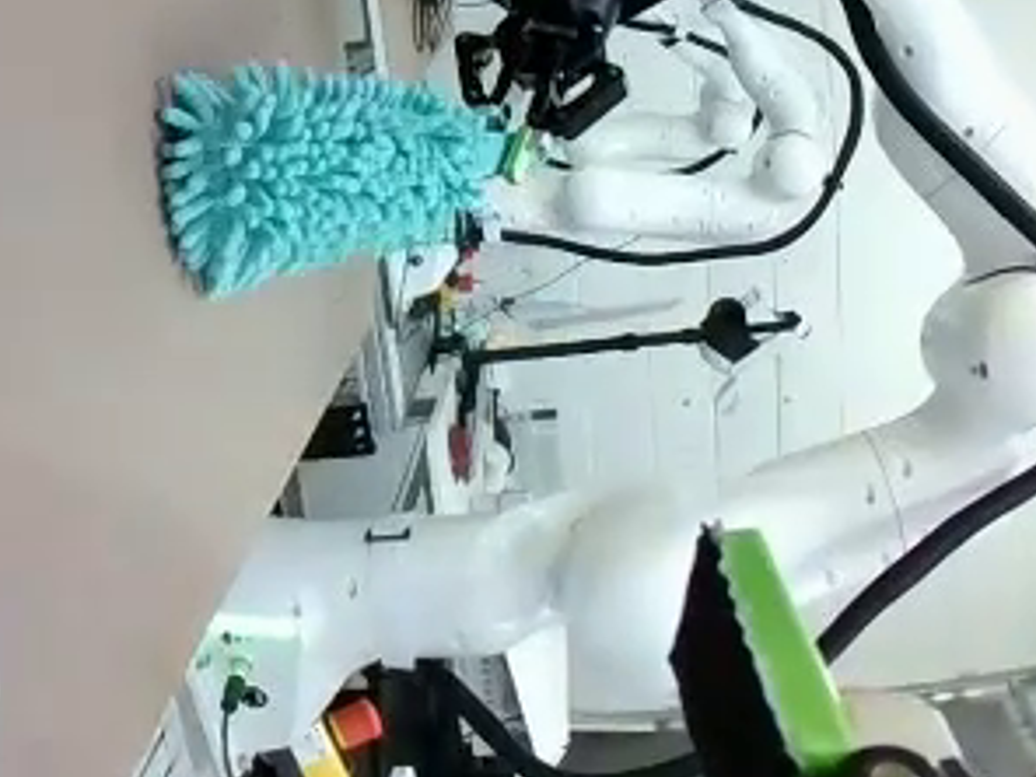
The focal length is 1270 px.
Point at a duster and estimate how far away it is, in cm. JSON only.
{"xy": [316, 173], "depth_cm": 62.0}
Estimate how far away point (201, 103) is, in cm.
57.8
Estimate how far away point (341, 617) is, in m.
0.896
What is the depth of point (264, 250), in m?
0.613
